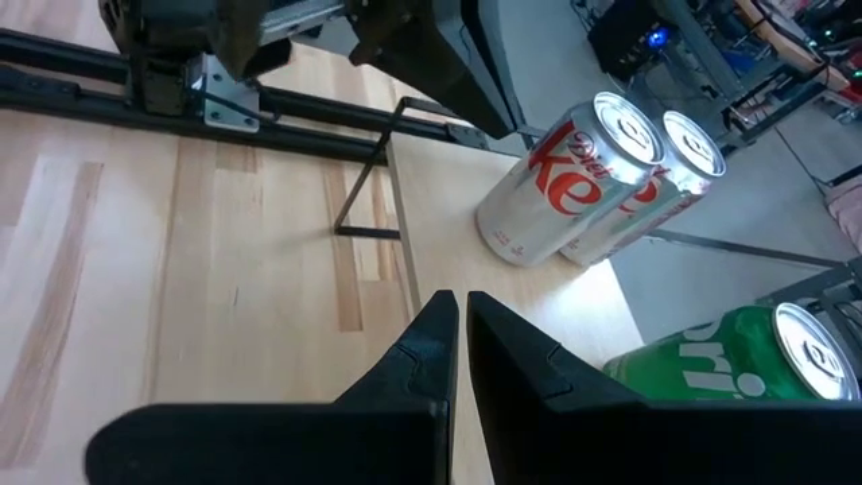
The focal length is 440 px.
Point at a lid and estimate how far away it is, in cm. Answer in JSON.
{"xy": [629, 128], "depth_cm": 25.3}
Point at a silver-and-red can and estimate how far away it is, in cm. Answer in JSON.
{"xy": [692, 167], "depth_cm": 26.9}
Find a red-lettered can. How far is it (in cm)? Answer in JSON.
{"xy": [585, 169], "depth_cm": 24.6}
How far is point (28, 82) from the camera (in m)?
0.360
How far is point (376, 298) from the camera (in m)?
0.427
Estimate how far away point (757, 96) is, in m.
2.881
